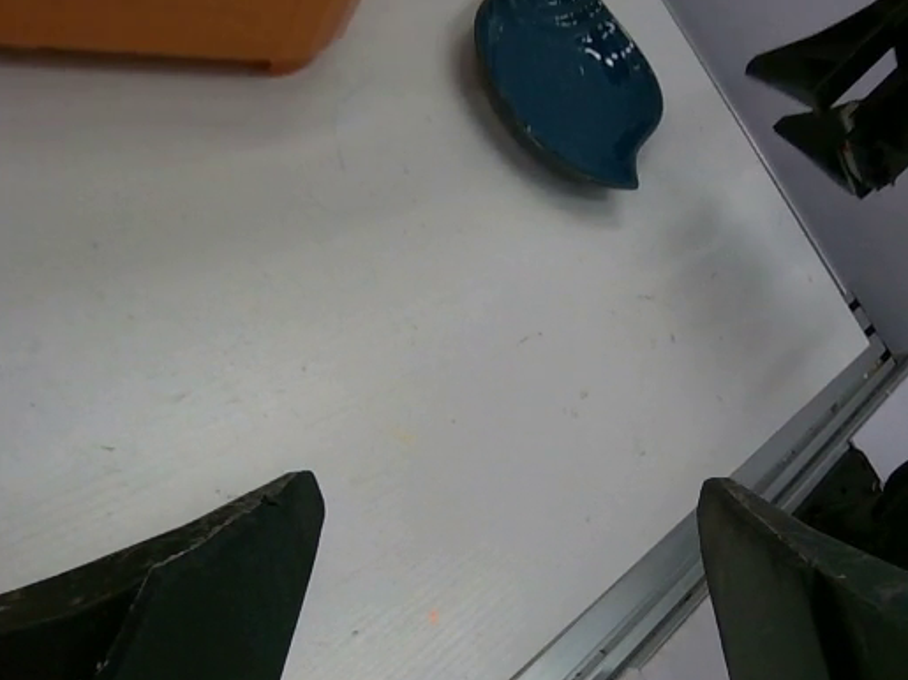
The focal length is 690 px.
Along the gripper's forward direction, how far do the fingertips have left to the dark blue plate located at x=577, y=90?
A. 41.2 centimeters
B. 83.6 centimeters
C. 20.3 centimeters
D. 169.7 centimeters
A
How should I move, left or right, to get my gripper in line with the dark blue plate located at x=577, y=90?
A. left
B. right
B
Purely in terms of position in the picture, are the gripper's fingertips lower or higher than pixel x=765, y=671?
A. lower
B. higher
B
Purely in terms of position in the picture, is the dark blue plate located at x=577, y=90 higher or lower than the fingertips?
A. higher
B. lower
A
